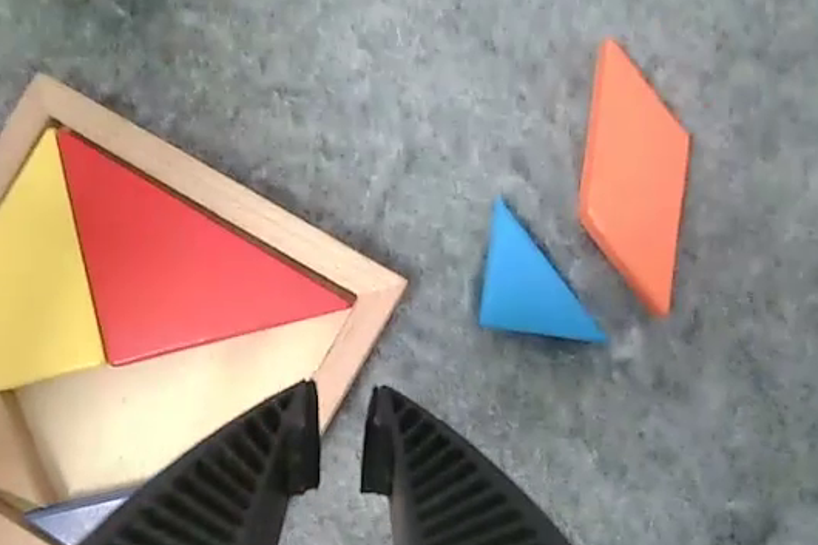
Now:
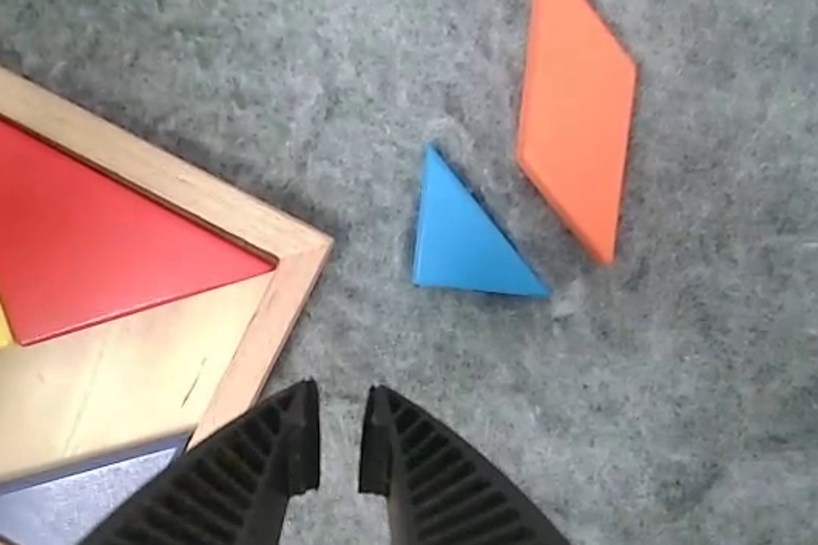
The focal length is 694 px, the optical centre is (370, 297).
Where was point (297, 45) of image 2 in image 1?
[380, 108]
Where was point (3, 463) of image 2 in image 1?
[79, 481]
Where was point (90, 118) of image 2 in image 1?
[195, 163]
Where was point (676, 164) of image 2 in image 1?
[727, 226]
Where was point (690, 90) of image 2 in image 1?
[739, 161]
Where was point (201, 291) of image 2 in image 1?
[282, 322]
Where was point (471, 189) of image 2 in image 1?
[536, 240]
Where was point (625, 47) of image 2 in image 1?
[679, 120]
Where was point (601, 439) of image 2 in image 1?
[656, 487]
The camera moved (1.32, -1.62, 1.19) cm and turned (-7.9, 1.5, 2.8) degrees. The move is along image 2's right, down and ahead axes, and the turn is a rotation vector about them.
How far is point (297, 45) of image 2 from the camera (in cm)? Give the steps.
Same point in image 1: (380, 108)
Lens distortion: small
Corrected for the turn = (380, 108) rotated by (7.9, -1.5, -2.8) degrees = (350, 1)
Parallax in x = 350 - 297 = 53 px
Pixels from centre = 350 - 370 = -20 px
Depth = (focal length × move right - pixels from centre × move ahead) / parallax = (694 × 1.32 - (-20) × 1.19) / 53 = (916.08 - (-23.8)) / 53 = 939.88 / 53 = 17.7 cm
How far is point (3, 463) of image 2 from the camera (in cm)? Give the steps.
Same point in image 1: (79, 481)
Lens distortion: small
Corrected for the turn = (79, 481) rotated by (7.9, -1.5, -2.8) degrees = (73, 397)
Parallax in x = 73 - 3 = 70 px
Pixels from centre = 73 - 370 = -297 px
Depth = (focal length × move right - pixels from centre × move ahead) / parallax = (694 × 1.32 - (-297) × 1.19) / 70 = (916.08 - (-353.43)) / 70 = 1269.51 / 70 = 18.1 cm
